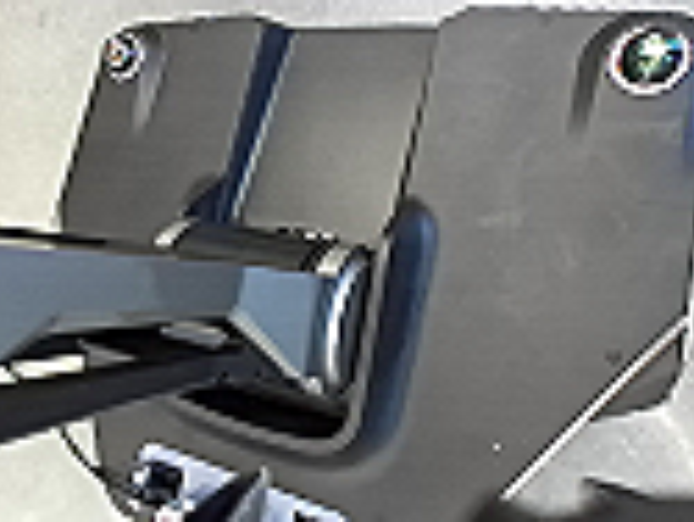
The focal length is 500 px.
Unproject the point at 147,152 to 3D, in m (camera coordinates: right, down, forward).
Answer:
(-0.220, -0.120, 0.556)

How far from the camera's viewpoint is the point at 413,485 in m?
0.381

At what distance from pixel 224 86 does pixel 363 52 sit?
0.500 feet

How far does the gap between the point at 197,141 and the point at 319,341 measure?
0.292m

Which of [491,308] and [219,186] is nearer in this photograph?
[491,308]

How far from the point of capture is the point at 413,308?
402 millimetres

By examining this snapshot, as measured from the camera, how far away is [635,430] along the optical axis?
1.906 ft

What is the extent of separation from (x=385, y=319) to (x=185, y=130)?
0.312m

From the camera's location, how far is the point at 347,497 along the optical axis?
0.396 meters

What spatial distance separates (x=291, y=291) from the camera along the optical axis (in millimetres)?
324

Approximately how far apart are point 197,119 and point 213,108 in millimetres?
22

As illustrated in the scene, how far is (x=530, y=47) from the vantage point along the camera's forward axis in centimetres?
41.9

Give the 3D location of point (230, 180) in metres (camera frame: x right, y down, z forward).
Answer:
(-0.120, -0.083, 0.520)

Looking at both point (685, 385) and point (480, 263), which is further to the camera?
point (685, 385)

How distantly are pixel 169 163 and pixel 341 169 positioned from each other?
189 millimetres

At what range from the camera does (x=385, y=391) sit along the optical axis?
39.3 cm

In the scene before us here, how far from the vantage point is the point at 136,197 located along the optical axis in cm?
55.0

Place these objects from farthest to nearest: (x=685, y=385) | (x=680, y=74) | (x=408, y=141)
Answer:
1. (x=685, y=385)
2. (x=408, y=141)
3. (x=680, y=74)

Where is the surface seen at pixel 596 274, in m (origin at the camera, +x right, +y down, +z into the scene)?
(0.187, 0.010, 0.372)

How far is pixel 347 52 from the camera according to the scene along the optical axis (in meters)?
0.545

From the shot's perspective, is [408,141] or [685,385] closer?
[408,141]

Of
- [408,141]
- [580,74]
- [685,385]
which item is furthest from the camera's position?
[685,385]

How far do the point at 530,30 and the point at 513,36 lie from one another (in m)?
0.014
